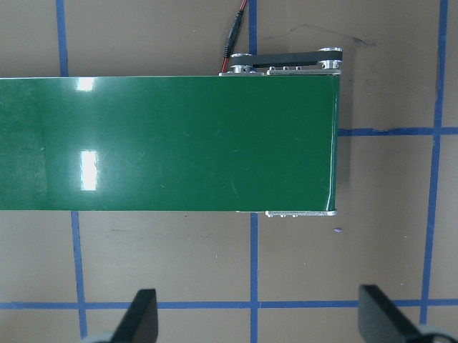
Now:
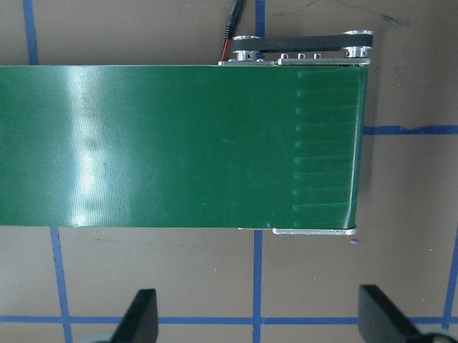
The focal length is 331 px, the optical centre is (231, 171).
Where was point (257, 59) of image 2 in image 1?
[250, 71]
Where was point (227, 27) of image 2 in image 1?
[226, 48]
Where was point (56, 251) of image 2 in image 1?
[76, 241]
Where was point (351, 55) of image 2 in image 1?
[325, 67]
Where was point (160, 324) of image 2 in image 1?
[166, 309]
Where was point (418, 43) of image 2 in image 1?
[384, 59]
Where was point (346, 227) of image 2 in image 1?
[327, 209]
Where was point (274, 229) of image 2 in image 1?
[267, 212]
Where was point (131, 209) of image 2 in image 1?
[145, 195]
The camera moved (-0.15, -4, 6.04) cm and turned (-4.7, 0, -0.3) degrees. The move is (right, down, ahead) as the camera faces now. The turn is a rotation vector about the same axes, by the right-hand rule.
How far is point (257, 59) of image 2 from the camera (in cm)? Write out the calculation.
Same point in image 1: (250, 71)
Lens distortion: small
Without the rotation = (250, 71) rotated by (4.7, 0, 0.3) degrees = (251, 41)
Shift in y = 41 - 59 = -18 px
Pixels from centre = 41 - 171 = -130 px
Depth = (focal length * move down - pixels from centre * move ahead) / shift = (331 * (-4) - (-130) * 6.04) / (-18) = (-1324 - (-785.2)) / (-18) = -538.8 / (-18) = 29.9 cm
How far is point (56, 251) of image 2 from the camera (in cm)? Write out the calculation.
Same point in image 1: (76, 241)
Lens distortion: small
Without the rotation = (76, 241) rotated by (4.7, 0, 0.3) degrees = (78, 212)
Shift in y = 212 - 251 = -39 px
Pixels from centre = 212 - 171 = 41 px
Depth = (focal length * move down - pixels from centre * move ahead) / shift = (331 * (-4) - 41 * 6.04) / (-39) = (-1324 - 247.64) / (-39) = -1571.64 / (-39) = 40.3 cm
